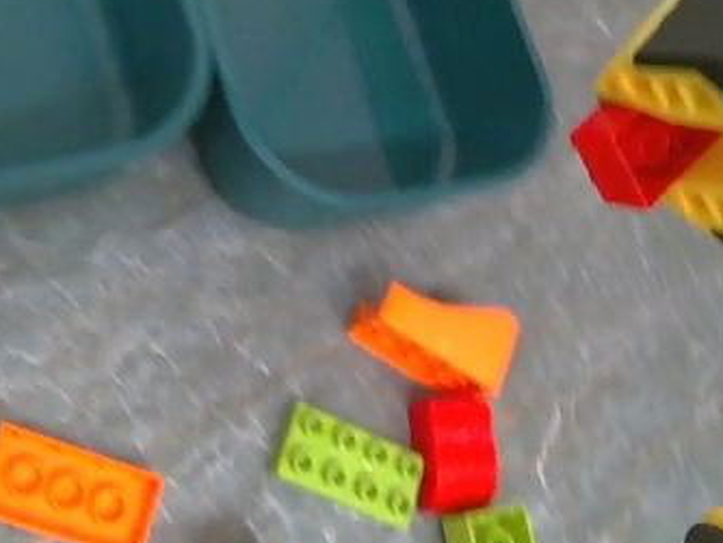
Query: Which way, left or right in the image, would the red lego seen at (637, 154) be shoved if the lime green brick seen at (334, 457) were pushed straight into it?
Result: right
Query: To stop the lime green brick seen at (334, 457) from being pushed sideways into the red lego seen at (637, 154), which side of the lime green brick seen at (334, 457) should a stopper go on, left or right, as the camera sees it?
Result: right
